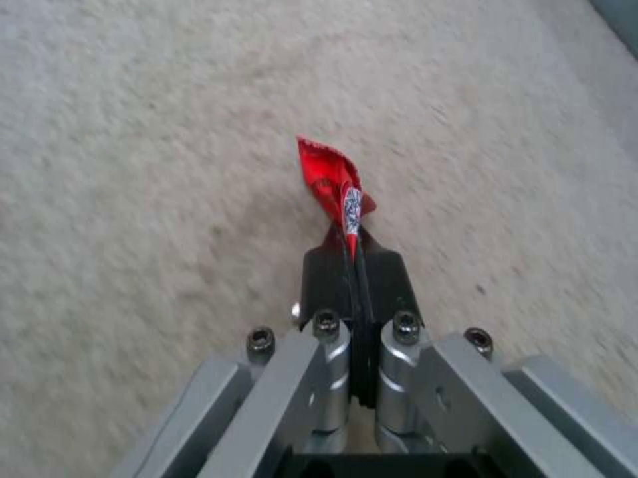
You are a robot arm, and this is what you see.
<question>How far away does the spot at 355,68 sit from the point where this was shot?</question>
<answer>I'd say 23.7 centimeters.</answer>
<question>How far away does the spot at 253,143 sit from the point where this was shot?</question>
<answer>I'd say 19.7 centimeters.</answer>
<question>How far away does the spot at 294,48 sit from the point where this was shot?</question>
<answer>I'd say 23.2 centimeters.</answer>
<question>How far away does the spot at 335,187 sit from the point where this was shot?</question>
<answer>I'd say 15.6 centimeters.</answer>
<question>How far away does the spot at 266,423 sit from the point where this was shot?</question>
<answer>I'd say 6.5 centimeters.</answer>
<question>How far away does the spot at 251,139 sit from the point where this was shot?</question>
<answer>I'd say 19.8 centimeters.</answer>
